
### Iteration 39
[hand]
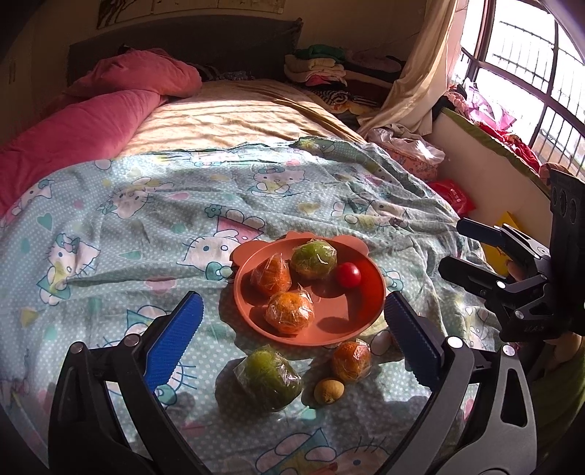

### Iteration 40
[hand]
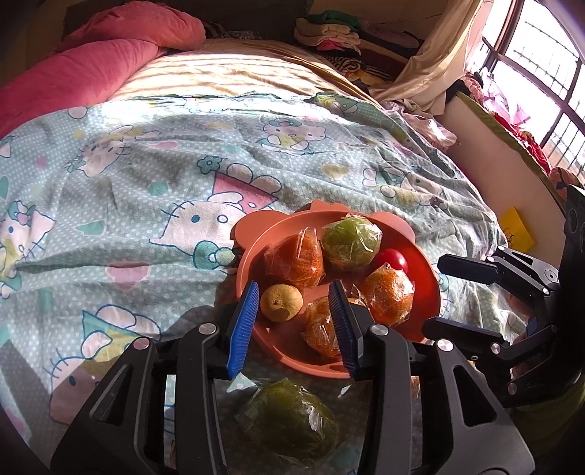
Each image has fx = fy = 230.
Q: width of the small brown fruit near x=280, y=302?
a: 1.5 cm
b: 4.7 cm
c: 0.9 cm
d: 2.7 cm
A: d
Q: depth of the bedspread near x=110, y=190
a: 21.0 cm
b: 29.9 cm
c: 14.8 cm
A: c
